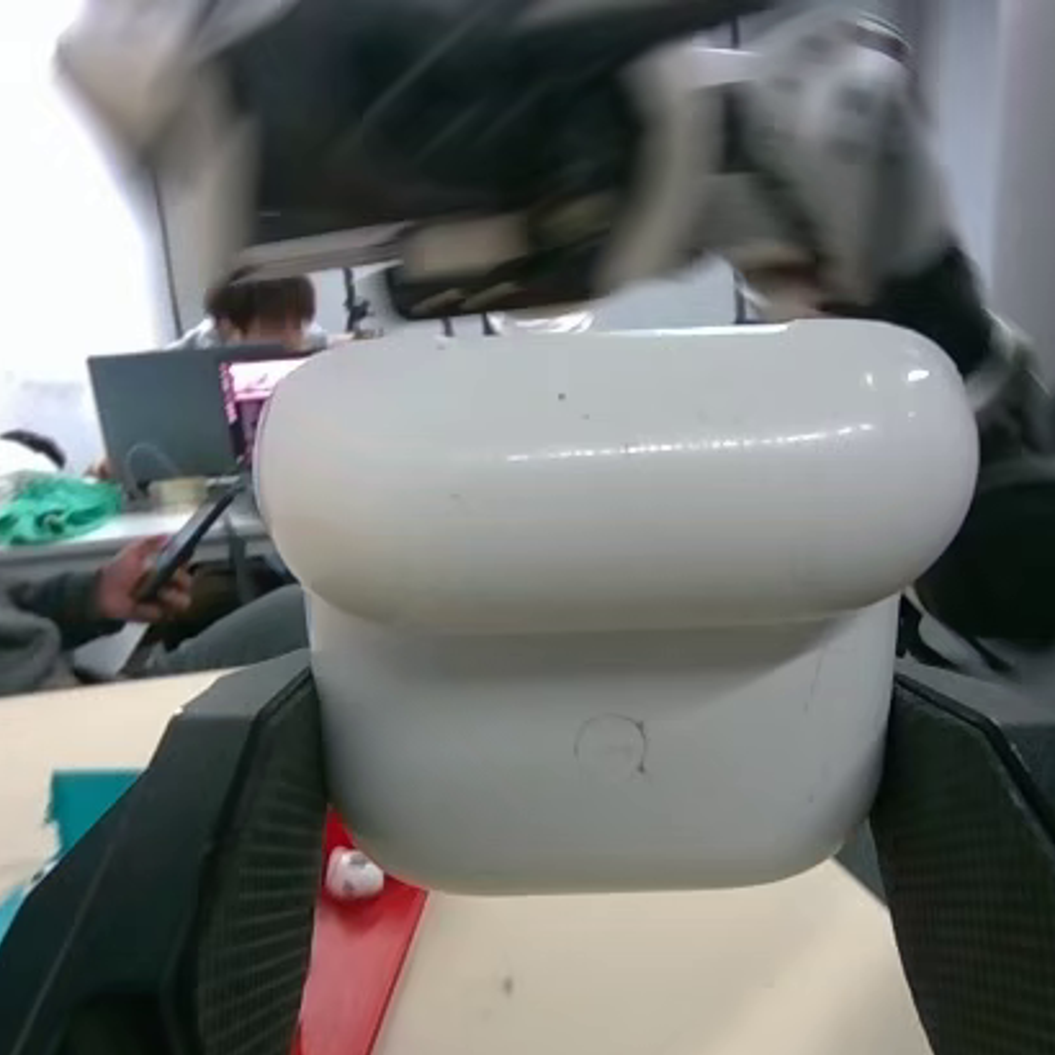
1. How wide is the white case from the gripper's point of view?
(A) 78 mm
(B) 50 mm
B
